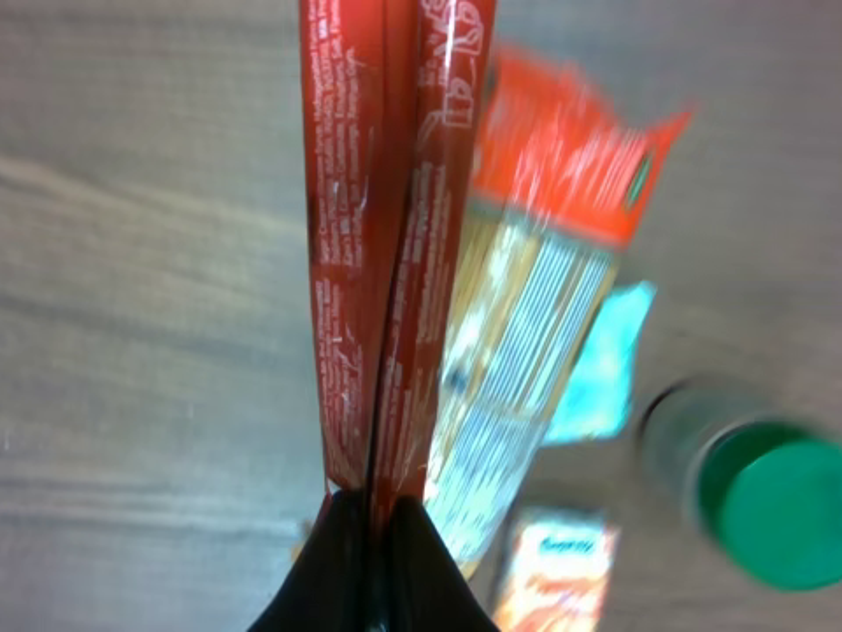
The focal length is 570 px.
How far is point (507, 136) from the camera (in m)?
0.230
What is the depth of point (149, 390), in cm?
31.5
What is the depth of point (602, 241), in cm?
23.4
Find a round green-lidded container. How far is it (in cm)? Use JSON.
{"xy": [777, 490], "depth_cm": 22.2}
